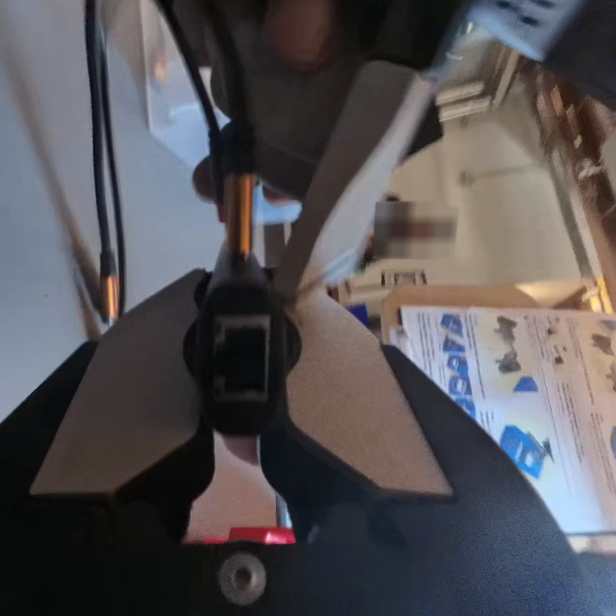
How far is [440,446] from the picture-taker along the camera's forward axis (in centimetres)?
7.6

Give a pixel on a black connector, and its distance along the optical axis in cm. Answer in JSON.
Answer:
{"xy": [241, 363], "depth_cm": 6.6}

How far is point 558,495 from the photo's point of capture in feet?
1.841

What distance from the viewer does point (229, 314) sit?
65mm

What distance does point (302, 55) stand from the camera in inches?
3.79

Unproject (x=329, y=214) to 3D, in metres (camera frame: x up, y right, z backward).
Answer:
(0.021, 0.003, -0.092)

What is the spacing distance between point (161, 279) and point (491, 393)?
1.588ft

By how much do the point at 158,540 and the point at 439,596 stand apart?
0.036 meters

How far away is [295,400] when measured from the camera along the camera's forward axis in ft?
0.263

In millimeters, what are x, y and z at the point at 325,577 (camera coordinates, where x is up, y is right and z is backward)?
(-33, 1, -51)

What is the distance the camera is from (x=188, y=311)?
101 mm

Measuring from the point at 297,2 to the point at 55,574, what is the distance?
0.415 ft

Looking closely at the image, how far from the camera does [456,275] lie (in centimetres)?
479.5

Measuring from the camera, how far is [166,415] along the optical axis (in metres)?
0.073
